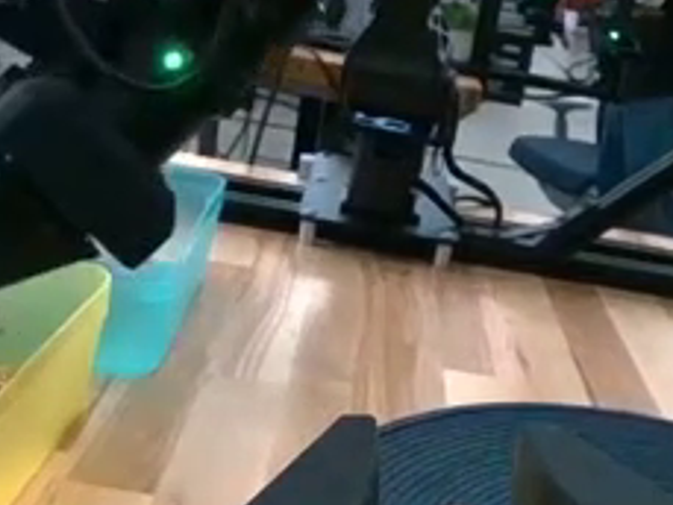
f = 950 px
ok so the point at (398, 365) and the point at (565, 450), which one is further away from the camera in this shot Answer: The point at (398, 365).
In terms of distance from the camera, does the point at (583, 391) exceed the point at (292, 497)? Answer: Yes.
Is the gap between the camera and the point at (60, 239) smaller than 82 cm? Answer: Yes.
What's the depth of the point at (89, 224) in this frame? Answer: ~31.8 cm.
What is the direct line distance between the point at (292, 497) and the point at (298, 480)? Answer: ~0.4 cm.
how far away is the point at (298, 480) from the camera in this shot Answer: ~8.5 cm.
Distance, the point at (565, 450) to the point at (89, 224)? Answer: ~24.9 cm.
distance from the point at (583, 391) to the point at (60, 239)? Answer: ~36.4 cm.
